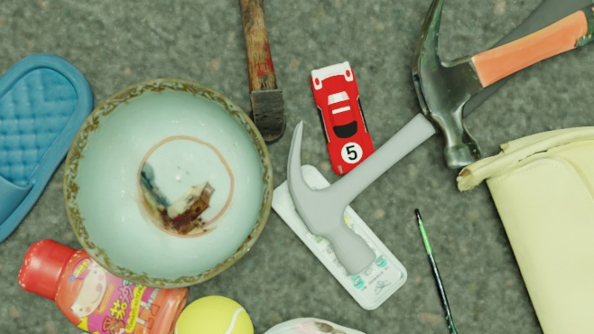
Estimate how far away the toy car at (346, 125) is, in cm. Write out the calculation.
Edge pixels: (324, 66), (351, 170)
Actual size ≈ 9.1 cm
Apparent size = √((351 - 324)² + (170 - 66)²) = 107 px
Focal length ≈ 830 px
Depth = focal length · actual size / apparent size = 830 · 9.1 / 107 = 70.6 cm
